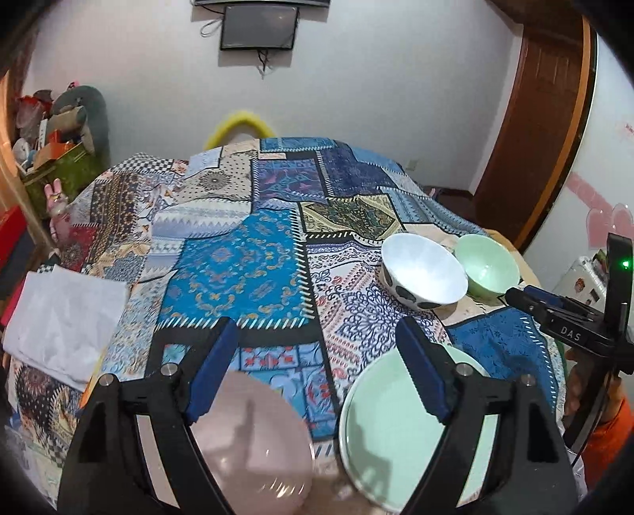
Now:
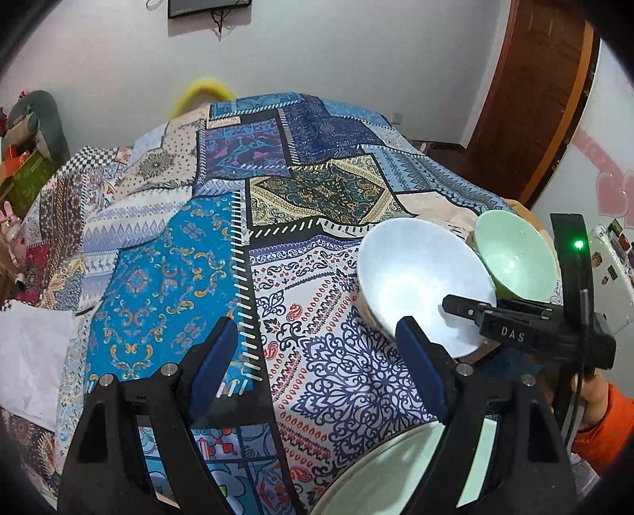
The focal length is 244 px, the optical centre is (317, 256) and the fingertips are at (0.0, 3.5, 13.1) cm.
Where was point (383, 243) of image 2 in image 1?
[396, 246]
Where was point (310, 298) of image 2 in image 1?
[346, 272]
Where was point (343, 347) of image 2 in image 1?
[367, 300]
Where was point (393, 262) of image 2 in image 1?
[403, 257]
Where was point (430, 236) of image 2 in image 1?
[427, 247]
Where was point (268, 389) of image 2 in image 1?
[319, 322]
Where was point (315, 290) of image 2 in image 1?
[350, 268]
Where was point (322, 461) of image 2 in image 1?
[354, 364]
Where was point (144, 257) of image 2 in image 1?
[223, 242]
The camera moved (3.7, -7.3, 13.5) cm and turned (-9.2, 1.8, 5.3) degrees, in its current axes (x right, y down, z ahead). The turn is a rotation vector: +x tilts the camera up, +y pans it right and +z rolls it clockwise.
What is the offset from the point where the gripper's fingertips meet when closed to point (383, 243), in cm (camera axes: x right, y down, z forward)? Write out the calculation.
In image 1: (396, 246)
Lens distortion: small
Corrected for the turn = (396, 246) rotated by (9.2, -1.8, -5.3) degrees = (386, 199)
Parallax in y = 199 − 243 = -44 px
Pixels from centre = 199 − 256 = -57 px
Depth = (focal length × move down − pixels from centre × move ahead) ÷ parallax = (244 × (-7.3) − (-57) × 13.5) ÷ (-44) = (-1781.2 − (-769.5)) ÷ (-44) = -1011.7 ÷ (-44) = 23.0 cm
Right of the camera ≈ 6.4 cm
Down from the camera ≈ -1.2 cm
From the fingertips = (right, down, depth) − fingertips = (6.4, -1.2, 23.0) − (0.0, 3.5, 13.1) = (6.4, -4.7, 9.9) cm
Is that point where the fingertips would close? no
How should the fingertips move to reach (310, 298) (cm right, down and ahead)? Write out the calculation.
In image 1: (346, 272)
Lens distortion: small
Corrected for the turn = (346, 272) rotated by (9.2, -1.8, -5.3) degrees = (338, 230)
Parallax in y = 230 − 298 = -68 px
Pixels from centre = 230 − 256 = -26 px
Depth = (focal length × move down − pixels from centre × move ahead) ÷ parallax = (244 × (-7.3) − (-26) × 13.5) ÷ (-68) = (-1781.2 − (-351)) ÷ (-68) = -1430.2 ÷ (-68) = 21.0 cm
Right of the camera = (x − centre x) × depth ÷ focal length = (310 − 317) × 21.0 ÷ 244 = -0.6 cm
Down from the camera = (y − centre y) × depth ÷ focal length = (298 − 256) × 21.0 ÷ 244 = 3.6 cm
From the fingertips = (right, down, depth) − fingertips = (-0.6, 3.6, 21.0) − (0.0, 3.5, 13.1) = (-0.6, 0.1, 7.9) cm
Is that point where the fingertips would close? no
